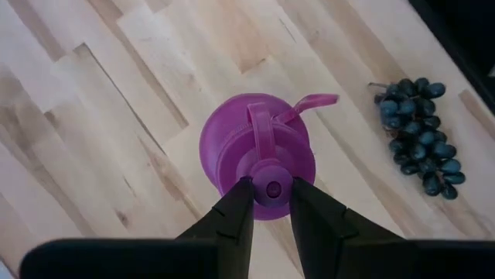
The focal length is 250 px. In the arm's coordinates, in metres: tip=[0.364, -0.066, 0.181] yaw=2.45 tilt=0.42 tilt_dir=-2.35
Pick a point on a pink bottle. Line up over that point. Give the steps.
Pink bottle: pixel (255, 139)
Where the gripper would land: (272, 185)
Gap right in the picture ≈ -0.007 m
Gap up in the picture ≈ 0.020 m
Picture right, in the arm's axes = (cos(yaw), sin(yaw)) = (cos(2.45), sin(2.45)) = (-0.770, 0.638)
Picture up, in the arm's axes = (-sin(yaw), cos(yaw)) = (-0.638, -0.770)
Move = gap right × picture right + gap up × picture up = -0.007 × (-0.770, 0.638) + 0.020 × (-0.638, -0.770) = (-0.007, -0.020) m
Goal = tip + move = (0.364, -0.066) + (-0.007, -0.020) = (0.357, -0.086) m
Distance to move = √((-0.007)² + (-0.020)²) = 0.021 m
Lined up already (within 0.02 m)? 0.021 ≥ 0.02, so no
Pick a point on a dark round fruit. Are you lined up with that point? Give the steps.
Dark round fruit: pixel (456, 178)
Where the gripper would land: (272, 185)
Gap right in the picture ≈ 0.231 m
Gap up in the picture ≈ -0.010 m (as if seen from straight overhead; perspective puts the point's pixel above the landing spot)
Picture right, in the arm's axes = (cos(yaw), sin(yaw)) = (cos(2.45), sin(2.45)) = (-0.770, 0.638)
Picture up, in the arm's axes = (-sin(yaw), cos(yaw)) = (-0.638, -0.770)
Move = gap right × picture right + gap up × picture up = 0.231 × (-0.770, 0.638) + (-0.010) × (-0.638, -0.770) = (-0.171, 0.155) m
Goal = tip + move = (0.364, -0.066) + (-0.171, 0.155) = (0.193, 0.089) m
Distance to move = √((-0.171)² + 0.155²) = 0.231 m
Lined up (within 0.02 m)? 0.231 ≥ 0.02, so no
